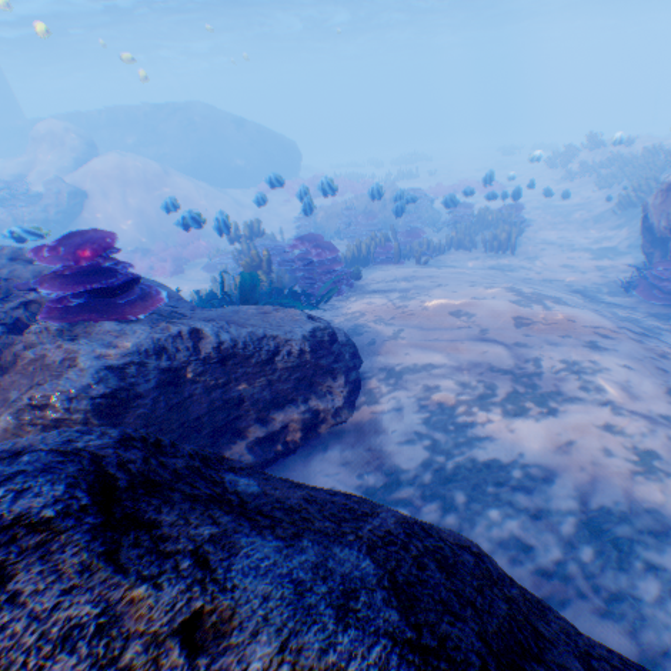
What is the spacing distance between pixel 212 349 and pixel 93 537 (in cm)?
290

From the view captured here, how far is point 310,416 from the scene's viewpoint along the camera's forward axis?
480 centimetres

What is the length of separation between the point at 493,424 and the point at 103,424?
3379mm

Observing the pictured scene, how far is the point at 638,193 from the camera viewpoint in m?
14.7

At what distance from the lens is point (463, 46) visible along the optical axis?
66.2 metres

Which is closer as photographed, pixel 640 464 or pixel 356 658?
pixel 356 658

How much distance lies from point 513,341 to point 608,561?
3177mm

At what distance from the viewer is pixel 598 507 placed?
134 inches

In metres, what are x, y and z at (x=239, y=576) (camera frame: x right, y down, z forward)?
(-0.25, 0.64, 1.26)

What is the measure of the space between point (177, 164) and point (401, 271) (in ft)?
78.5

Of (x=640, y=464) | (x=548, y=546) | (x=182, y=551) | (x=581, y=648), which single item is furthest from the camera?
(x=640, y=464)

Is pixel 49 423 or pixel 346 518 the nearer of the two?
pixel 346 518

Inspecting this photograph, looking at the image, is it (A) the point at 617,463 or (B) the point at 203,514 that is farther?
(A) the point at 617,463

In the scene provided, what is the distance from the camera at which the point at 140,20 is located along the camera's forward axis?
35256 mm

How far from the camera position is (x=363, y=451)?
4.50 m

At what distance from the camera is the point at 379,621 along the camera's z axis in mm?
1198

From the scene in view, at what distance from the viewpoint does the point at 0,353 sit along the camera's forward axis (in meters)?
4.14

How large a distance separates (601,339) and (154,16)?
40.6 metres

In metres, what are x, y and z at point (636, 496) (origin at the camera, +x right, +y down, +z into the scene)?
(2.39, 1.27, 3.45)

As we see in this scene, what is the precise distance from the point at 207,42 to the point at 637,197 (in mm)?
45528

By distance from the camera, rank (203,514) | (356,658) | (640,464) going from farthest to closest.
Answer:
(640,464)
(203,514)
(356,658)

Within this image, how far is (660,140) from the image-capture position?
20.4m

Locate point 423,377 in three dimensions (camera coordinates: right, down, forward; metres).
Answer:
(1.07, 0.50, 5.41)
